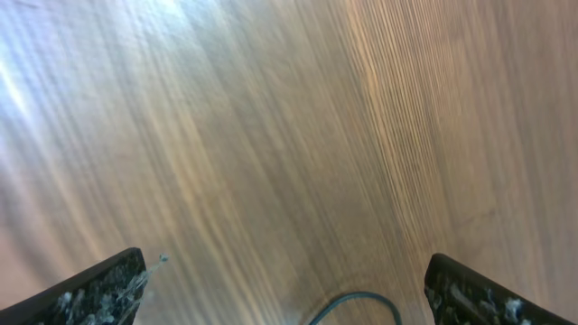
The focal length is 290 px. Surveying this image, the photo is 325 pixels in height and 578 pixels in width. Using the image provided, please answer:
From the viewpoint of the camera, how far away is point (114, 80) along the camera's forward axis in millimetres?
172

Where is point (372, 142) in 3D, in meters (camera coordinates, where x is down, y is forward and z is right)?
(-0.016, 0.229, 0.065)

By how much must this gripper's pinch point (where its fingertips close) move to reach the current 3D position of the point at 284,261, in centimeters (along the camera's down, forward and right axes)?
(4.2, 13.0, -0.2)

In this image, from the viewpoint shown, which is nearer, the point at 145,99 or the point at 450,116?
the point at 145,99

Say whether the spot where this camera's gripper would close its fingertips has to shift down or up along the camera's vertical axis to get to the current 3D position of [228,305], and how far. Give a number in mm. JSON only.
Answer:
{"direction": "down", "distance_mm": 73}

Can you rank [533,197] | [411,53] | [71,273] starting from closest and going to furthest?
[71,273]
[411,53]
[533,197]

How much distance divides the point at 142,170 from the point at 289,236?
0.371 ft

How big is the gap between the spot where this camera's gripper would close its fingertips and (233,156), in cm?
11.7

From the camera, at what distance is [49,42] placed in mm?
160

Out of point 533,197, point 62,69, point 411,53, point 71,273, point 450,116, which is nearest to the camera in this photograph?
point 62,69

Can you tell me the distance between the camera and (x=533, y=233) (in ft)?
0.992

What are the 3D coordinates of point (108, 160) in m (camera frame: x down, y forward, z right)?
(-0.002, 0.179, -0.111)

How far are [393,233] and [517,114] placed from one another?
0.530 ft

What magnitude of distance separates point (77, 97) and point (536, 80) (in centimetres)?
36.6

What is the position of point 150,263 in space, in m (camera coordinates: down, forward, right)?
(0.068, 0.196, -0.094)

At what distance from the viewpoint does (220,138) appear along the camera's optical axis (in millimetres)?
196

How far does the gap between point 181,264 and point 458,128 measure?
24.6cm

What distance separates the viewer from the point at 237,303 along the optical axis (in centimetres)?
22.0

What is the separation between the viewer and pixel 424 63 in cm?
23.0

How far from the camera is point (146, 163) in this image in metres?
0.185

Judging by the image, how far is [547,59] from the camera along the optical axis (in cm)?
26.7

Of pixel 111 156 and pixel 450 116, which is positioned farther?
pixel 450 116

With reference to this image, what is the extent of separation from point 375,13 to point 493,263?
26.7 centimetres

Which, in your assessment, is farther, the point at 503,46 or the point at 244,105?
the point at 503,46

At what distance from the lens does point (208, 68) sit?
0.609ft

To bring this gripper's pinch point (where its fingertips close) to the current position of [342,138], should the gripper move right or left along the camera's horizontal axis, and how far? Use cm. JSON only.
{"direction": "right", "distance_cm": 4.1}

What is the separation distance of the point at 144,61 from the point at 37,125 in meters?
0.069
